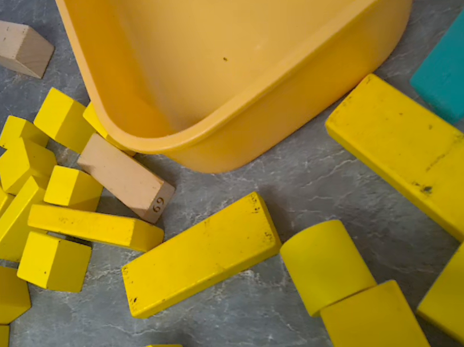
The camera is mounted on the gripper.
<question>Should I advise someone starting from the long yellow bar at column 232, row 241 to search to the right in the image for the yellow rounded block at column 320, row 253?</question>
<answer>yes</answer>
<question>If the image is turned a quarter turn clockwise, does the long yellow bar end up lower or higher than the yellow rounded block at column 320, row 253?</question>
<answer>higher</answer>
